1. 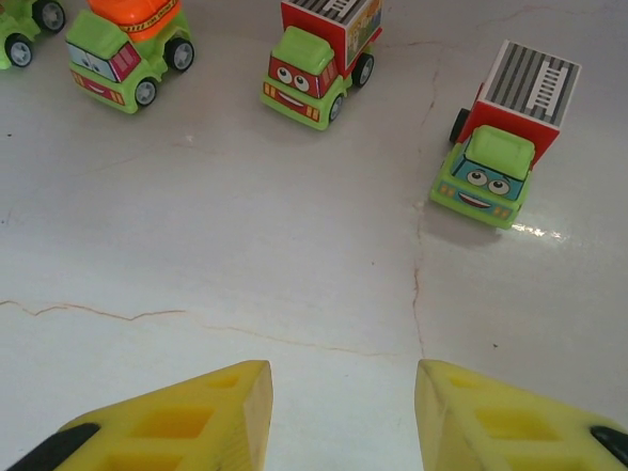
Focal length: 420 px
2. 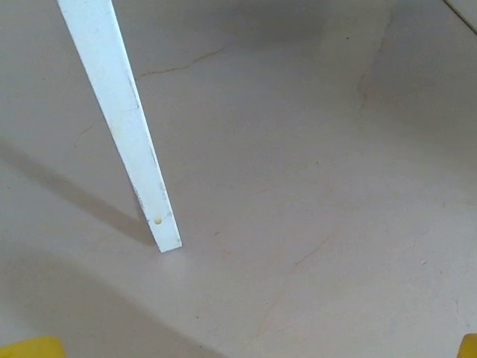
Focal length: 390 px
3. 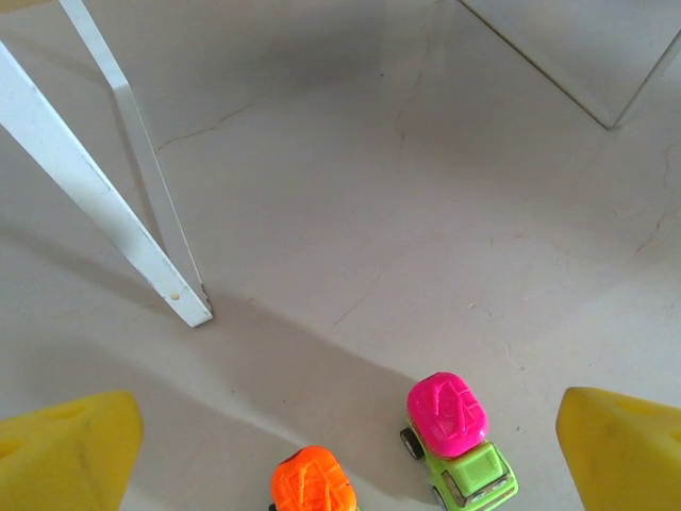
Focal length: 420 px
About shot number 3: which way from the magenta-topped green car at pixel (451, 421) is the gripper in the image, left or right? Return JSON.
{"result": "left"}
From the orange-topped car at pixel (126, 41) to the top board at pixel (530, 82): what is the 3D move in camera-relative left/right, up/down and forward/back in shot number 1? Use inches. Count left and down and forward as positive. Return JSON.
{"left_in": -5.3, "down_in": 0.9, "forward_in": -0.8}
